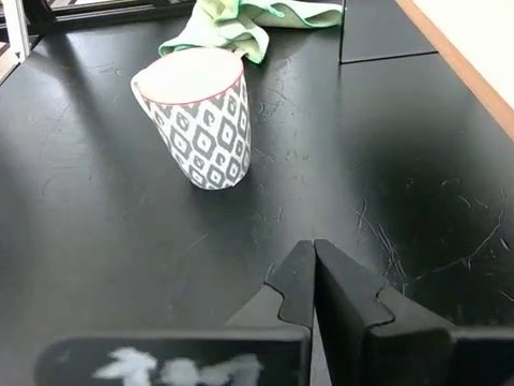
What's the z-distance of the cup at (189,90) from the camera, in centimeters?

26.0

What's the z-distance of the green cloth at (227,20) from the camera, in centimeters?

50.3

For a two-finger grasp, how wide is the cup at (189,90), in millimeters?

80

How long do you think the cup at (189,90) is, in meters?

0.122

